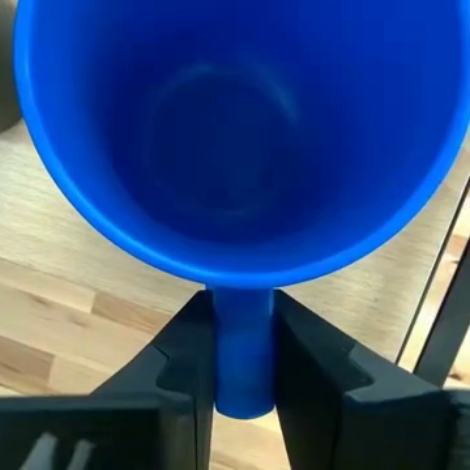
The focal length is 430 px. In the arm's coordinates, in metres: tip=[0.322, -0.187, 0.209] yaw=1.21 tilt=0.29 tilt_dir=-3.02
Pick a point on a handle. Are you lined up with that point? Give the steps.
Handle: pixel (243, 307)
Going straight down, the gripper lands at: (246, 309)
Error right in the picture ≈ 0.001 m
Error up in the picture ≈ 0.006 m
Picture right, in the arm's axes = (cos(yaw), sin(yaw)) = (cos(1.21), sin(1.21)) = (0.353, 0.936)
Picture up, in the arm's axes = (-sin(yaw), cos(yaw)) = (-0.936, 0.353)
Move = error right · picture right + error up · picture up = 0.001 · (0.353, 0.936) + 0.006 · (-0.936, 0.353) = (-0.005, 0.003) m
New position = tip + move = (0.322, -0.187) + (-0.005, 0.003) = (0.317, -0.184) m
Length of the move = √((-0.005)² + 0.003²) = 0.006 m
Lined up (within 0.02 m)? 0.006 < 0.02, so yes
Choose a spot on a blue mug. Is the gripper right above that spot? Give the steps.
Blue mug: pixel (250, 123)
Going straight down, the gripper lands at: (246, 309)
Error right in the picture ≈ 0.000 m
Error up in the picture ≈ 0.052 m
Picture right, in the arm's axes = (cos(yaw), sin(yaw)) = (cos(1.21), sin(1.21)) = (0.353, 0.936)
Picture up, in the arm's axes = (-sin(yaw), cos(yaw)) = (-0.936, 0.353)
Move = error right · picture right + error up · picture up = 0.000 · (0.353, 0.936) + 0.052 · (-0.936, 0.353) = (-0.049, 0.018) m
New position = tip + move = (0.322, -0.187) + (-0.049, 0.018) = (0.273, -0.169) m
Length of the move = √((-0.049)² + 0.018²) = 0.052 m
Lined up (within 0.02 m)? 0.052 ≥ 0.02, so no
